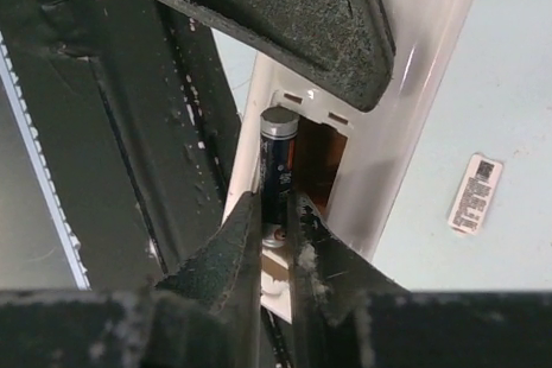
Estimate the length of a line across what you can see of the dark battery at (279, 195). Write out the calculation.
Actual span ≈ 3.9 cm
Edge pixels: (279, 107), (279, 246)
Apparent span = 246 - 107 = 139 px
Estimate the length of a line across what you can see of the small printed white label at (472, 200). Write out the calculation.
Actual span ≈ 5.7 cm
Edge pixels: (461, 232), (487, 160)
Apparent span = √((487 - 461)² + (232 - 160)²) = 77 px
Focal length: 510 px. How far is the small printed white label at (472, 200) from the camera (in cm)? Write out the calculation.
Depth = focal length × actual span / apparent span = 510 × 5.7 / 77 = 37.8 cm
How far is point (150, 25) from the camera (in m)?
0.38
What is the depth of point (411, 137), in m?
0.12
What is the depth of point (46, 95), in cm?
38.3
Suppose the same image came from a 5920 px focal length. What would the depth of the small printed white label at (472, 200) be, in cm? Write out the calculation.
Depth = focal length × actual span / apparent span = 5920 × 5.7 / 77 = 438.2 cm
